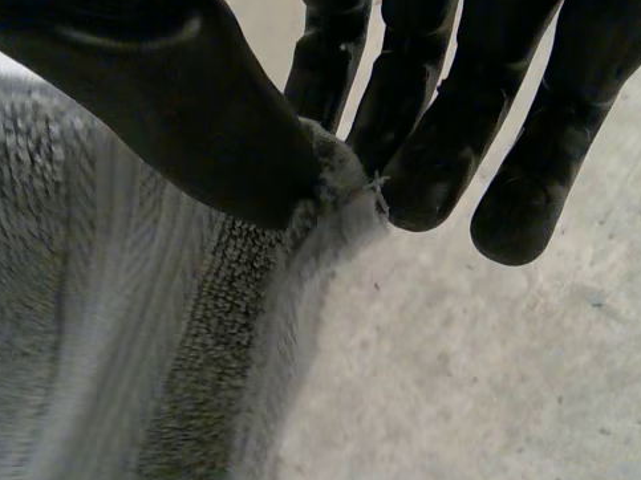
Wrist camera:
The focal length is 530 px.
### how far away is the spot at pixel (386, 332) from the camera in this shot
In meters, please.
I'd say 0.678 meters.

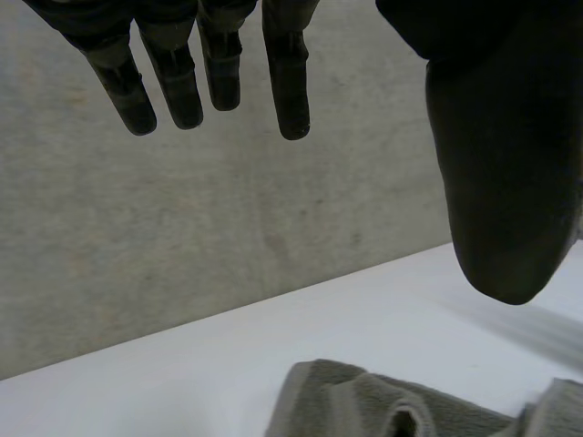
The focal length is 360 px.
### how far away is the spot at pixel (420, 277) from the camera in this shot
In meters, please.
I'd say 0.704 meters.

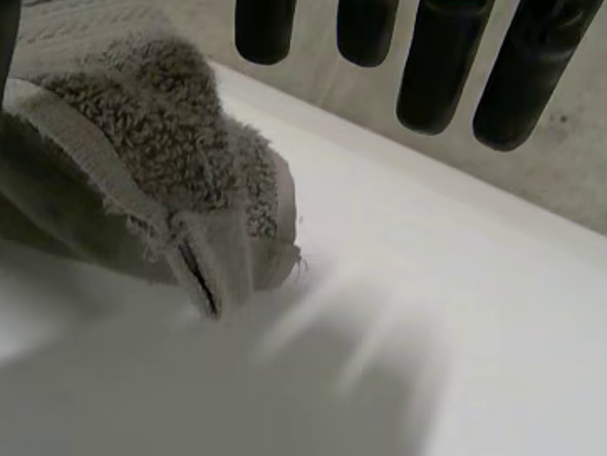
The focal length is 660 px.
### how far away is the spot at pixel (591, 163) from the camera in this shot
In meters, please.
I'd say 0.599 meters.

